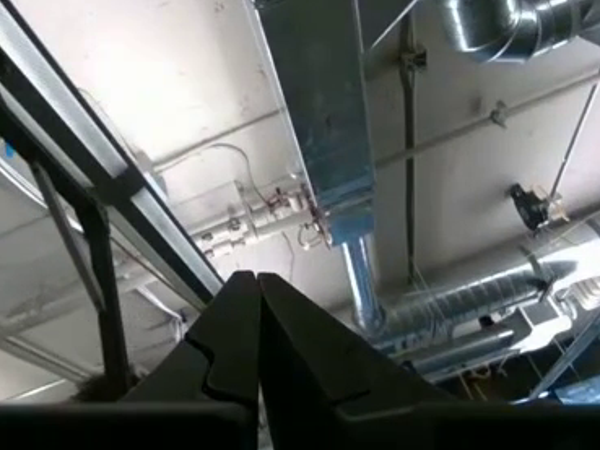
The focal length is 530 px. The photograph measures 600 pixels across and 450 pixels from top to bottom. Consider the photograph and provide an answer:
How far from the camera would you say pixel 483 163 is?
11.788ft

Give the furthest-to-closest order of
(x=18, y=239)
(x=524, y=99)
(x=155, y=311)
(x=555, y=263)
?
(x=555, y=263) > (x=155, y=311) > (x=524, y=99) > (x=18, y=239)

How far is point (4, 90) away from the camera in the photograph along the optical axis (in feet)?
2.401

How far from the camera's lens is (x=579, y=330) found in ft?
16.255

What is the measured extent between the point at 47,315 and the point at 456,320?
3229mm

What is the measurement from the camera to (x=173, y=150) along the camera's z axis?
2575 millimetres

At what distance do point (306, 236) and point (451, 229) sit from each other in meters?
1.229

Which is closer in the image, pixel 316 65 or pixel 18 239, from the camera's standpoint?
pixel 316 65

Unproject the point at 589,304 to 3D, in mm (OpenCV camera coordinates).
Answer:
(2294, 633, 4742)

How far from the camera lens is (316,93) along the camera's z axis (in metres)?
2.134

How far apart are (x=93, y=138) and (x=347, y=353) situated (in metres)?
1.044

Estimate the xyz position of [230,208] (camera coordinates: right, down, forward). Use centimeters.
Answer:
(-41.6, -9.6, 308.5)

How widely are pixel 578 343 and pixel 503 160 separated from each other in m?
2.210

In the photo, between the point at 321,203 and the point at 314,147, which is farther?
the point at 321,203

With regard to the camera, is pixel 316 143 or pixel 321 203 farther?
pixel 321 203

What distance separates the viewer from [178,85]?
2299mm

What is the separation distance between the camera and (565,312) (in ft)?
15.718

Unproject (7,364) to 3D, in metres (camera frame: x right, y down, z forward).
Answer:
(-2.030, 0.982, 3.441)

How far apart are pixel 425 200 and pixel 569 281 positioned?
1595 mm

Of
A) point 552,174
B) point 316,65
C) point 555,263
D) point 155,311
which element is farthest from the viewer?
point 555,263

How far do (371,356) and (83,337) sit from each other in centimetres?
387.1

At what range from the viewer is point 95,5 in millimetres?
1867

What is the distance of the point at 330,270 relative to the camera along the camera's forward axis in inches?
158.43
